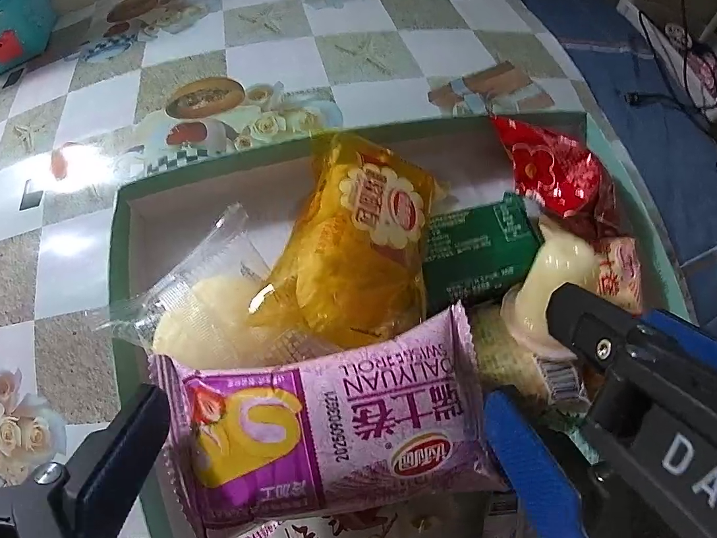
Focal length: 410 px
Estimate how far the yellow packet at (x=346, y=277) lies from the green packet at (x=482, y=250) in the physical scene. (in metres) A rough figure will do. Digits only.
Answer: 0.08
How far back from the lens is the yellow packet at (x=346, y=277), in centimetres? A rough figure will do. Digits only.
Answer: 13
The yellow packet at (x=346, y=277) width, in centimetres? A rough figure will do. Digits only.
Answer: 5
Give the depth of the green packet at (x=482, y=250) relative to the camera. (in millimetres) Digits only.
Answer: 175
